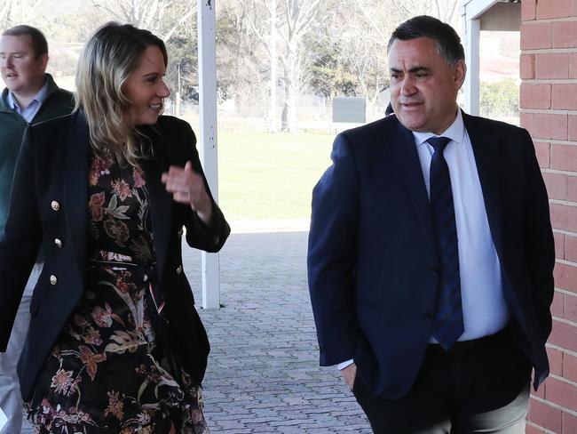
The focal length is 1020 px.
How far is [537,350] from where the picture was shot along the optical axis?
11.2 ft

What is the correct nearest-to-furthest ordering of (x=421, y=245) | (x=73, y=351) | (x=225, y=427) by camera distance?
(x=421, y=245)
(x=73, y=351)
(x=225, y=427)

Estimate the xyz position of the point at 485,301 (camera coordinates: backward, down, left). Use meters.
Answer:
(-3.31, 0.28, -0.64)

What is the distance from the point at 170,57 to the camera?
13.9 feet

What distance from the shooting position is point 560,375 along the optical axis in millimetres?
4617

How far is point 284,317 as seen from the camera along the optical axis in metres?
10.1

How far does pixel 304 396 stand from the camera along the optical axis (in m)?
7.25

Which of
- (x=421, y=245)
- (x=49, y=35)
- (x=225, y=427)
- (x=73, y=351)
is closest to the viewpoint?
(x=421, y=245)

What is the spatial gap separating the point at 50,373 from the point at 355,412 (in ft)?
11.0

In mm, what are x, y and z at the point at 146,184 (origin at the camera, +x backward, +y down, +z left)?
(-3934, -125, 547)

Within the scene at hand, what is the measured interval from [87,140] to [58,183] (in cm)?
20

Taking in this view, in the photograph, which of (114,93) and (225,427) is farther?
(225,427)

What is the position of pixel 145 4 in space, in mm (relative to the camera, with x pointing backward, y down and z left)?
(-28719, -5977, 4047)

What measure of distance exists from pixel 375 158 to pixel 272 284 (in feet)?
28.9

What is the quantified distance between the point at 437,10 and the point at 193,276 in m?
20.8

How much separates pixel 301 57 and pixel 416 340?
1279 inches

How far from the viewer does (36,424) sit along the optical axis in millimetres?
3895

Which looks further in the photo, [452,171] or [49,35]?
[49,35]

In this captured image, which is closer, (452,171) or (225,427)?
(452,171)

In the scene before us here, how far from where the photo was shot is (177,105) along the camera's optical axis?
31.5 m

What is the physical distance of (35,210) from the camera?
396 cm

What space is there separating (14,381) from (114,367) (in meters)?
2.07

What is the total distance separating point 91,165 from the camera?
3947 mm
